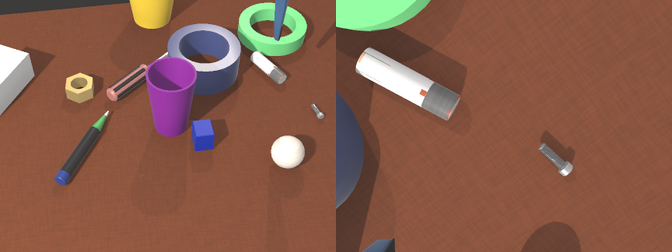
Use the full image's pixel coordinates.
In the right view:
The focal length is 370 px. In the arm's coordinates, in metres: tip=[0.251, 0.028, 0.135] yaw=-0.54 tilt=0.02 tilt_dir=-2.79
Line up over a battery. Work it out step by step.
Battery: at (407, 83)
Going straight down, the gripper lands at: (523, 164)
Gap right in the image ~ -0.072 m
Gap up in the image ~ 0.056 m
Image right, in the arm's axes = (cos(yaw), sin(yaw)) = (cos(-0.54), sin(-0.54)) = (0.858, -0.514)
Image up, in the arm's axes = (-sin(yaw), cos(yaw)) = (0.514, 0.858)
Move = gap right * image right + gap up * image up = -0.072 * (0.858, -0.514) + 0.056 * (0.514, 0.858) = (-0.033, 0.085) m
New position = tip + move = (0.251, 0.028) + (-0.033, 0.085) = (0.218, 0.113) m
Length of the move = sqrt((-0.033)**2 + 0.085**2) = 0.091 m
Already lined up (within 0.02 m)? 0.091 >= 0.02, so no
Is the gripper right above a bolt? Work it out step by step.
Bolt: at (556, 160)
Going straight down, the gripper lands at: (523, 164)
Gap right in the image ~ 0.021 m
Gap up in the image ~ 0.006 m
Image right, in the arm's axes = (cos(yaw), sin(yaw)) = (cos(-0.54), sin(-0.54)) = (0.858, -0.514)
Image up, in the arm's axes = (-sin(yaw), cos(yaw)) = (0.514, 0.858)
Move = gap right * image right + gap up * image up = 0.021 * (0.858, -0.514) + 0.006 * (0.514, 0.858) = (0.021, -0.006) m
New position = tip + move = (0.251, 0.028) + (0.021, -0.006) = (0.272, 0.022) m
Length of the move = sqrt(0.021**2 + (-0.006)**2) = 0.022 m
Lined up (within 0.02 m)? 0.022 >= 0.02, so no
